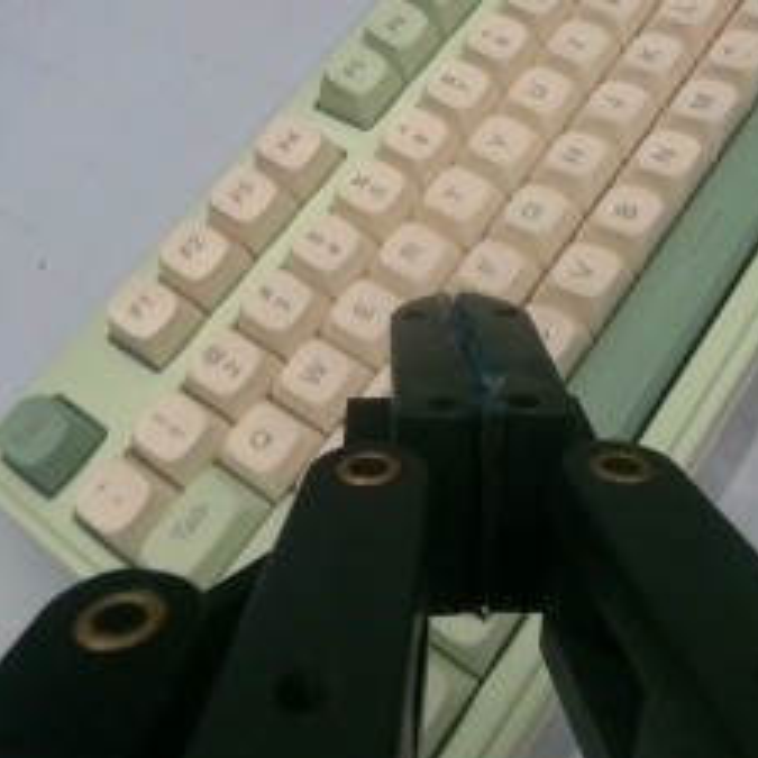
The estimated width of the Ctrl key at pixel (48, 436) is 0.020 m.
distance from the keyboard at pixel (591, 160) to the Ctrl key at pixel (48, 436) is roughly 0.142 m
